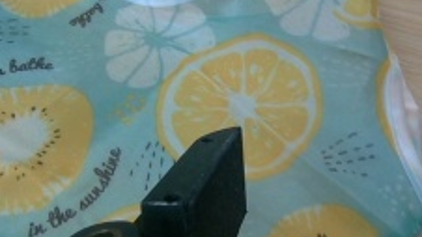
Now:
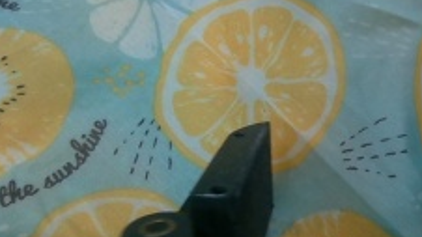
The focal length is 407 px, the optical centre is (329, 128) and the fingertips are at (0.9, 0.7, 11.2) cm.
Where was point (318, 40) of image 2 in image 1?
[300, 74]
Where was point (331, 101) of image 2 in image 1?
[312, 120]
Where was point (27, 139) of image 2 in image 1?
[62, 172]
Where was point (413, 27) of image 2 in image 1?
[371, 61]
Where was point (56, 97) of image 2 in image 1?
[81, 135]
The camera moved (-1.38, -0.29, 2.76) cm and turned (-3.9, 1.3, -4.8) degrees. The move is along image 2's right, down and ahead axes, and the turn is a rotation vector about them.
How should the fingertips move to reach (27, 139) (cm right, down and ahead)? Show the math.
In image 1: (62, 172)
Lens distortion: small
Corrected for the turn = (62, 172) rotated by (3.9, -1.3, 4.8) degrees = (48, 122)
Parallax in x = 48 - 27 = 21 px
Pixels from centre = 48 - 329 = -281 px
Depth = (focal length · move right - pixels from centre · move ahead) / parallax = (407 · (-1.38) - (-281) · 2.76) / 21 = (-561.66 - (-775.56)) / 21 = 213.9 / 21 = 10.2 cm
Right of the camera = (x - centre x) · depth / focal length = (27 - 329) · 10.2 / 407 = -7.6 cm
Down from the camera = (y - centre y) · depth / focal length = (139 - 128) · 10.2 / 407 = 0.3 cm
From the fingertips = (right, down, depth) - fingertips = (-7.6, 0.3, 10.2) - (0.9, 0.7, 11.2) = (-8.5, -0.4, -1.0) cm
Is that point where the fingertips would close? no
